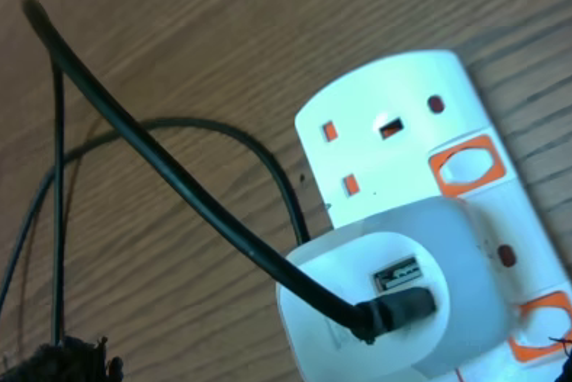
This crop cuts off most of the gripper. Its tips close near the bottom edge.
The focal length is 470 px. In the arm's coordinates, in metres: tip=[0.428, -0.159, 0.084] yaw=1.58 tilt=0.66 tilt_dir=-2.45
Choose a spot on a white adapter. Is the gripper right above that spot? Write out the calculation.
White adapter: pixel (417, 246)
Where the gripper would land: (391, 333)
Error right in the image ≈ 0.006 m
Error up in the image ≈ 0.023 m
Image right, in the arm's axes = (cos(yaw), sin(yaw)) = (cos(1.58), sin(1.58)) = (-0.009, 1.000)
Image up, in the arm's axes = (-sin(yaw), cos(yaw)) = (-1.000, -0.009)
Move = error right · image right + error up · image up = 0.006 · (-0.009, 1.000) + 0.023 · (-1.000, -0.009) = (-0.023, 0.006) m
Goal = tip + move = (0.428, -0.159) + (-0.023, 0.006) = (0.405, -0.153) m
Length of the move = √((-0.023)² + 0.006²) = 0.024 m
Lined up (within 0.02 m)? 0.024 ≥ 0.02, so no
